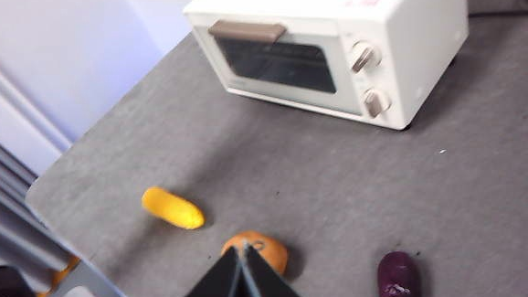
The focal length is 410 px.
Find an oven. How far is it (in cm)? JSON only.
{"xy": [331, 35], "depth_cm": 51.0}
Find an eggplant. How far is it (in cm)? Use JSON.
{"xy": [397, 290], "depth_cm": 42.7}
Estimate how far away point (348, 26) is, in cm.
48.2
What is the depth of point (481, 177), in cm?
51.0
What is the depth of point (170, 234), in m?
0.66
